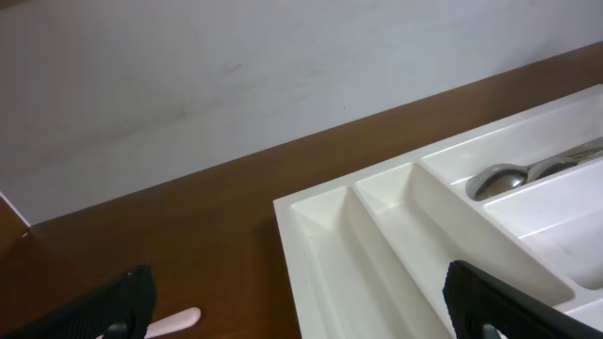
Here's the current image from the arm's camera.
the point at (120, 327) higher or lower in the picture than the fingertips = lower
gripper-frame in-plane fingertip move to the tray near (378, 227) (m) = 0.07 to the right and 0.11 down
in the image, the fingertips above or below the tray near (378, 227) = below
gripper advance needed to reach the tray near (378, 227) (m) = 0.17
